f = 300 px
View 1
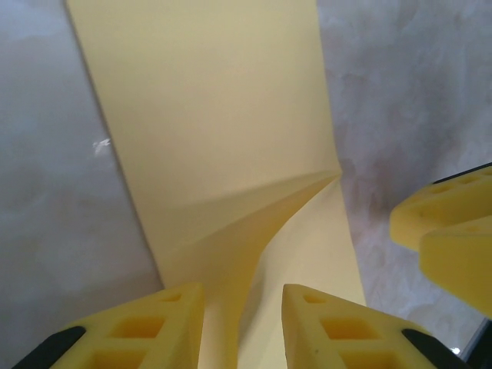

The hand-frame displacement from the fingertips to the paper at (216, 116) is 0 inches left, 2 inches up and 2 inches forward.
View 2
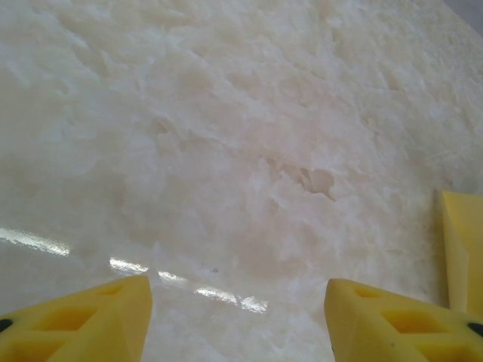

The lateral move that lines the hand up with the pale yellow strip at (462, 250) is 9 inches right.
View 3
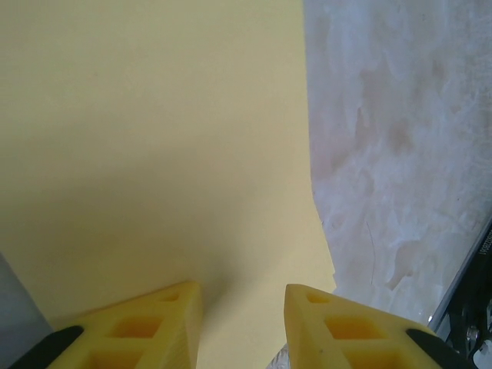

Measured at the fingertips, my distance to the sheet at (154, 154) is 2 inches.
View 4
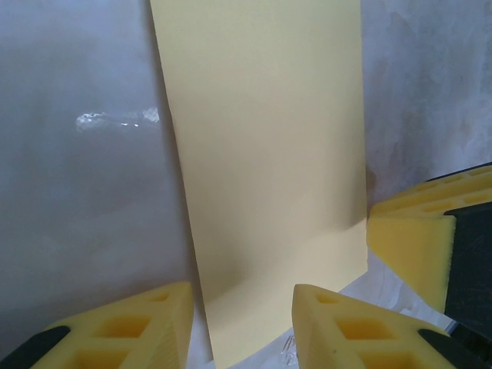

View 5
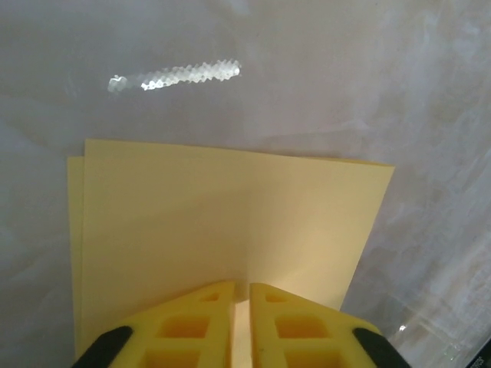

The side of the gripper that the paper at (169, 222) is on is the left.
